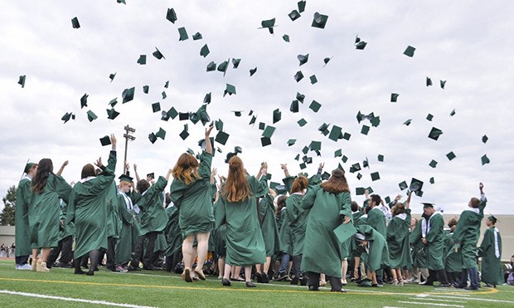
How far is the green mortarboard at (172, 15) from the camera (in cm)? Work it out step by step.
Edge pixels: (171, 7), (171, 22)
Real size ≈ 34.3 cm
Size in pixels = 22 - 7 = 15 px
Focal length ≈ 520 px
Distance from the camera = focal length · real size / size in pixels = 520 · 34.3 / 15 = 1189.1 cm
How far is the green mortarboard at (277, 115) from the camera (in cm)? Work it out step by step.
Edge pixels: (277, 108), (276, 122)
Real size ≈ 33.0 cm
Size in pixels = √((277 - 276)² + (122 - 108)²) = 14 px
Distance from the camera = focal length · real size / size in pixels = 520 · 33.0 / 14 = 1225.7 cm
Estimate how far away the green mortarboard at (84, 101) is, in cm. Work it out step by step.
Edge pixels: (85, 93), (83, 107)
Real size ≈ 32.0 cm
Size in pixels = √((85 - 83)² + (107 - 93)²) = 14 px
Distance from the camera = focal length · real size / size in pixels = 520 · 32.0 / 14 = 1188.6 cm
